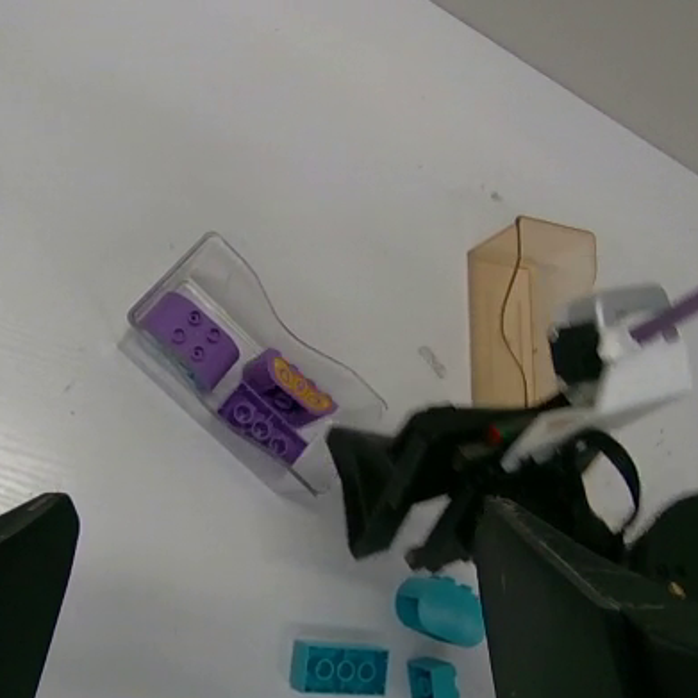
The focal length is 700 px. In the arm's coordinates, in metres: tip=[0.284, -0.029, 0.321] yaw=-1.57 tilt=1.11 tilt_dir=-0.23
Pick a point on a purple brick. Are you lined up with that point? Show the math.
Purple brick: pixel (188, 334)
Spot straight below the gripper: (67, 539)
Gap right in the image ≈ 0.059 m
Gap up in the image ≈ 0.126 m
Image right, in the arm's axes = (cos(yaw), sin(yaw)) = (cos(-1.57), sin(-1.57)) = (0.001, -1.000)
Image up, in the arm's axes = (-sin(yaw), cos(yaw)) = (1.000, 0.001)
Move = gap right × image right + gap up × image up = 0.059 × (0.001, -1.000) + 0.126 × (1.000, 0.001) = (0.126, -0.059) m
Target = tip + move = (0.284, -0.029) + (0.126, -0.059) = (0.410, -0.088) m
Length of the move = √(0.126² + (-0.059)²) = 0.139 m
Lined up (within 0.02 m)? 0.139 ≥ 0.02, so no
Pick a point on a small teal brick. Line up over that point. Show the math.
Small teal brick: pixel (327, 668)
Spot straight below the gripper: (67, 539)
Gap right in the image ≈ 0.170 m
Gap up in the image ≈ -0.082 m
Image right, in the arm's axes = (cos(yaw), sin(yaw)) = (cos(-1.57), sin(-1.57)) = (0.001, -1.000)
Image up, in the arm's axes = (-sin(yaw), cos(yaw)) = (1.000, 0.001)
Move = gap right × image right + gap up × image up = 0.170 × (0.001, -1.000) + (-0.082) × (1.000, 0.001) = (-0.082, -0.170) m
Target = tip + move = (0.284, -0.029) + (-0.082, -0.170) = (0.202, -0.199) m
Length of the move = √((-0.082)² + (-0.170)²) = 0.189 m
Lined up before the move (within 0.02 m)? 0.189 ≥ 0.02, so no
